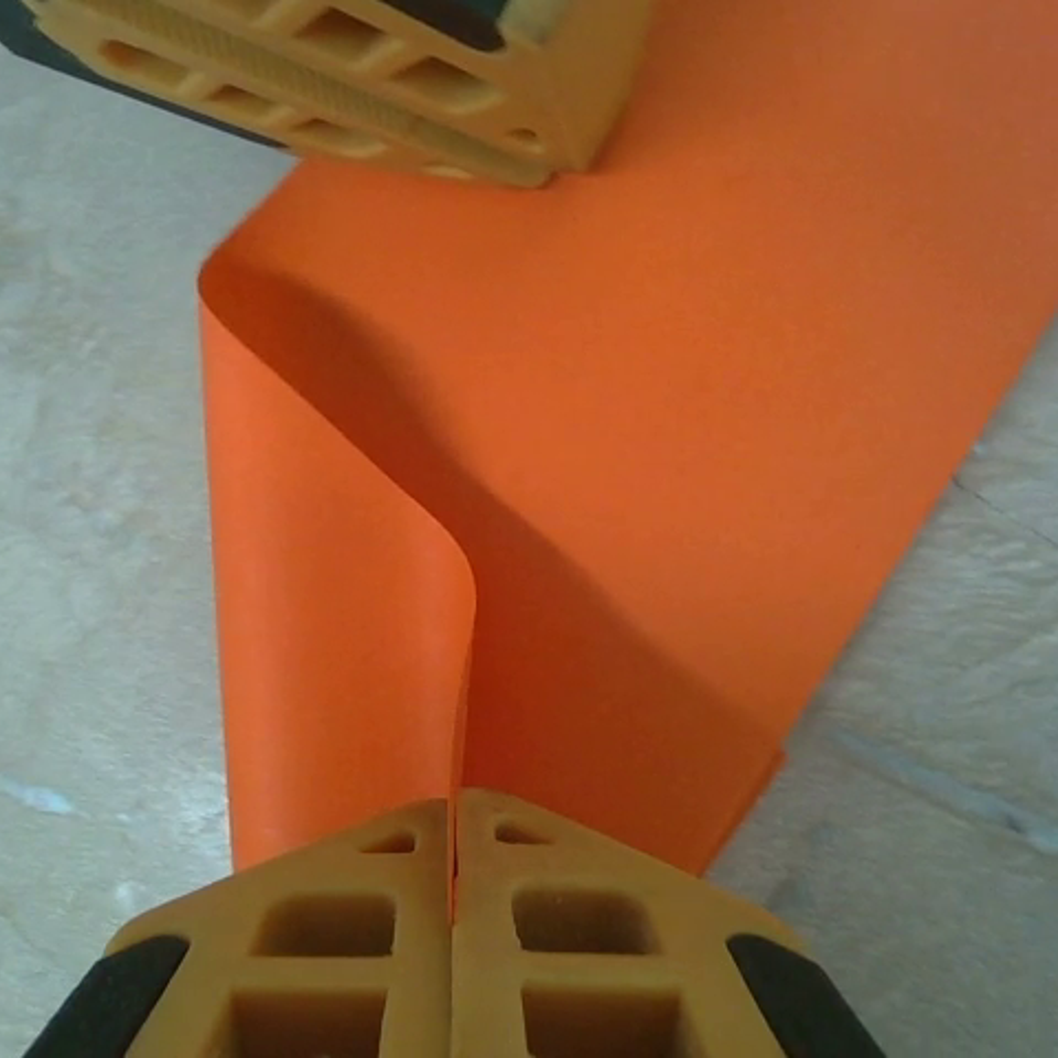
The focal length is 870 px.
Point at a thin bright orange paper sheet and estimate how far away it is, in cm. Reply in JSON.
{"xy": [578, 457], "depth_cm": 10.7}
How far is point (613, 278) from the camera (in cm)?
10.9
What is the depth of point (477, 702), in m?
0.106
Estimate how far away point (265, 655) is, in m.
0.109
